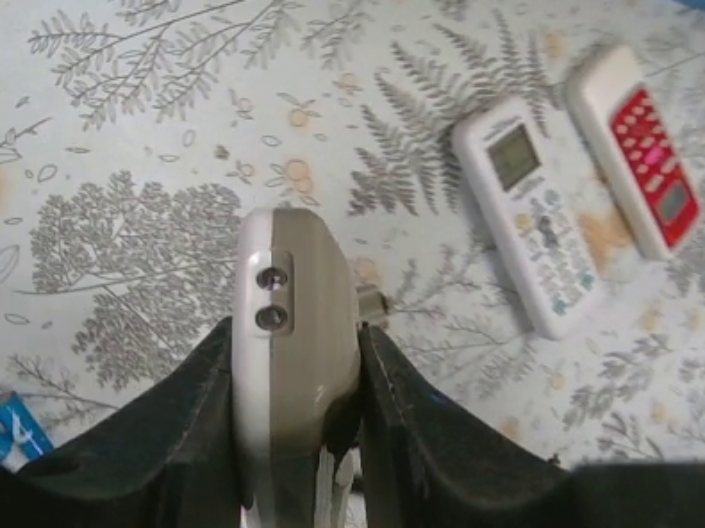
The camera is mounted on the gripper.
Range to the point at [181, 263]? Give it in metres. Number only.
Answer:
0.292
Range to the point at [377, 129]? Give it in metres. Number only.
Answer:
0.342
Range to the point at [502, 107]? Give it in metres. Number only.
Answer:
0.356
